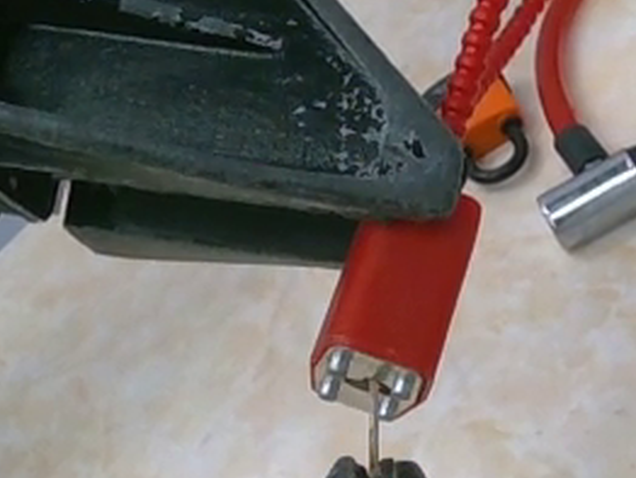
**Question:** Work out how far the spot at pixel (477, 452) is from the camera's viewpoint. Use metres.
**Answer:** 0.340

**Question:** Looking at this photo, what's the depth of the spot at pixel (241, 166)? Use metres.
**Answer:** 0.144

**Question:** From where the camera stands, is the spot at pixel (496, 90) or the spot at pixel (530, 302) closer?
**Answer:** spot at pixel (530, 302)

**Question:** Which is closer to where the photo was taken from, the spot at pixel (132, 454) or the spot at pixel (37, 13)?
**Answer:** spot at pixel (37, 13)

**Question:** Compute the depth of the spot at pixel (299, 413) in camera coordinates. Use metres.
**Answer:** 0.407

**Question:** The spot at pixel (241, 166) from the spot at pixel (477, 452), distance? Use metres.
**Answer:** 0.227

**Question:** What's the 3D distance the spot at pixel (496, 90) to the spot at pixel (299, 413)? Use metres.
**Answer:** 0.178

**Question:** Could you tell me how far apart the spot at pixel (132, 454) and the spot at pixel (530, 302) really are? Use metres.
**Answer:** 0.204

